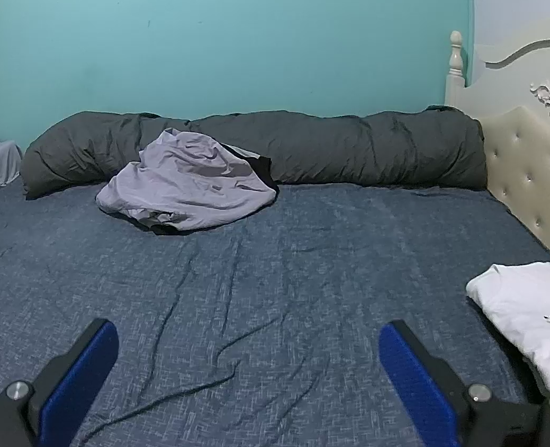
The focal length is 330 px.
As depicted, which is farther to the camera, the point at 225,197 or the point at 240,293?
the point at 225,197

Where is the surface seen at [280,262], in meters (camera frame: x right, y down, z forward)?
(0.012, 0.084, 0.692)

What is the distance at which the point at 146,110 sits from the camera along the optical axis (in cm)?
123.8

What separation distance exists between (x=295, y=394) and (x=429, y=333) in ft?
0.85

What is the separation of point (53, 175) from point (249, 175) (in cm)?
69.6

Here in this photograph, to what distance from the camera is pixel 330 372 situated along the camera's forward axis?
0.45 metres

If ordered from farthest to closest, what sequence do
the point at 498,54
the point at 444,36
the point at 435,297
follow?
the point at 444,36, the point at 498,54, the point at 435,297

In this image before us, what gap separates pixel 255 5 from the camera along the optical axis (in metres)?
1.05

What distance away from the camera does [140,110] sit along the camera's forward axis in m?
1.24

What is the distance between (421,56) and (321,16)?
43.5 cm

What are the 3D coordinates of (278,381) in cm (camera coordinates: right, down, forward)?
(0.9, 22.9, 43.9)

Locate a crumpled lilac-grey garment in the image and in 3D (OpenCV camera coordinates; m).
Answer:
(191, 186), at (-0.220, -0.100, 0.849)

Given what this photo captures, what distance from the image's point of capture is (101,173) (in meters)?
1.01

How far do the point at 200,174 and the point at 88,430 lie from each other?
0.71 meters

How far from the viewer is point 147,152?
35.53 inches

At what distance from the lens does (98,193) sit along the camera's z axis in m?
0.97

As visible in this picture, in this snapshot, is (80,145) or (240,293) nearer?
(240,293)

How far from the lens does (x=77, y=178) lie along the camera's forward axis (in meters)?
0.99
